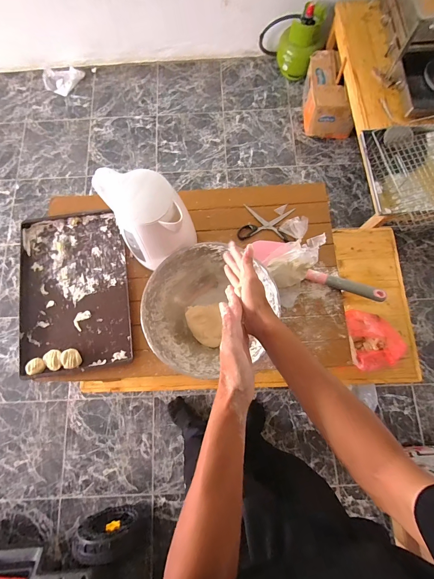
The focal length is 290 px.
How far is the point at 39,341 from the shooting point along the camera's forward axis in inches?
25.30

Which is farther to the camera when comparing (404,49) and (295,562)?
(404,49)

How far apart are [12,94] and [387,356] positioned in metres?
2.368

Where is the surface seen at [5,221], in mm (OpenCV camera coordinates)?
(-1130, -365, 1551)

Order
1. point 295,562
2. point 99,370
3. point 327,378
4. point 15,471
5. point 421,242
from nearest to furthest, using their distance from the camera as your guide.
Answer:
point 327,378, point 295,562, point 99,370, point 15,471, point 421,242

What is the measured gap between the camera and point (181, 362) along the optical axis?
1.863ft

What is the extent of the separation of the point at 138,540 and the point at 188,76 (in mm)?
2255

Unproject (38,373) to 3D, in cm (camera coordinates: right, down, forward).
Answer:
(-37.9, 17.9, 61.7)

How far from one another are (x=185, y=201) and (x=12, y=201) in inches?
54.39

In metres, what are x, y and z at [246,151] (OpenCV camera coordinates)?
(0.165, -0.764, 1.612)

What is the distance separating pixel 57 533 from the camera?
120.8 centimetres

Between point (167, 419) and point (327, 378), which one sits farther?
point (167, 419)

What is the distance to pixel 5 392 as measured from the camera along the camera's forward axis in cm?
134.9

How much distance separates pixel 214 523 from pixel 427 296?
153.9cm

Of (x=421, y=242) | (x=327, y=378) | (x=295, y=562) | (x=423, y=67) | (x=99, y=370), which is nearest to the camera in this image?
(x=327, y=378)

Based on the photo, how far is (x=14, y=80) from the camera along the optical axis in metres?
1.740

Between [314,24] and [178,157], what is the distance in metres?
0.945

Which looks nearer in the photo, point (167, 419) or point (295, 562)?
point (295, 562)

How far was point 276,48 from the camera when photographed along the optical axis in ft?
5.248

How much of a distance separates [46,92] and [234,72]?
1127mm

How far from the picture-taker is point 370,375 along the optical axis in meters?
1.044

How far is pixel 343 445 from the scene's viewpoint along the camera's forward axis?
1.252 ft

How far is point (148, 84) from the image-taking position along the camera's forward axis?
1710mm
